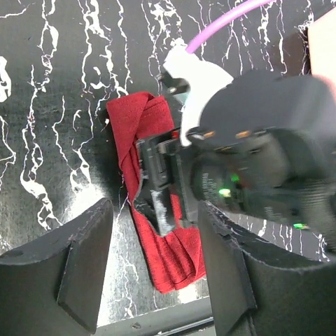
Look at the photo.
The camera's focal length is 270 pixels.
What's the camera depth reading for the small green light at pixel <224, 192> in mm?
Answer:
I'd estimate 222 mm.
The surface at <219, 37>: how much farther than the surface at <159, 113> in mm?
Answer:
Roughly 91 mm.
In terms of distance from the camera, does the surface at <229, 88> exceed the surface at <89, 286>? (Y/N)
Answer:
Y
